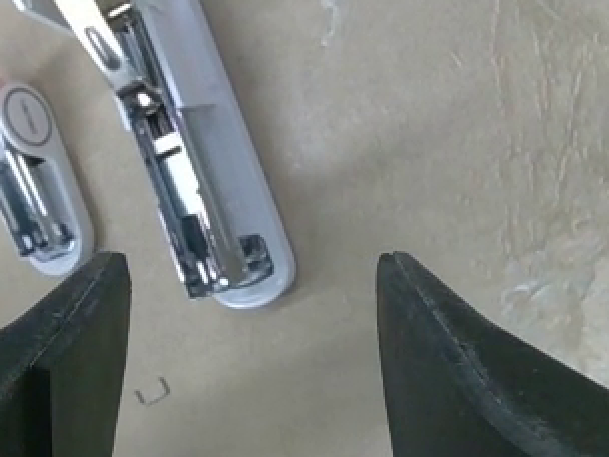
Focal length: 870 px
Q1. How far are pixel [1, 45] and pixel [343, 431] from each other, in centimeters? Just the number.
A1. 18

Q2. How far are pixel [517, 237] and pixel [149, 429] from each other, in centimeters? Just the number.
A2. 15

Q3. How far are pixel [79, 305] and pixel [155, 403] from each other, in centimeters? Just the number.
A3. 20

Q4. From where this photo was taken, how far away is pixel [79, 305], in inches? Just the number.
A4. 4

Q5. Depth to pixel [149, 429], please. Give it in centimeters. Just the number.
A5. 31

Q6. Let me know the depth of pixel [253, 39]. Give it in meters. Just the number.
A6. 0.26

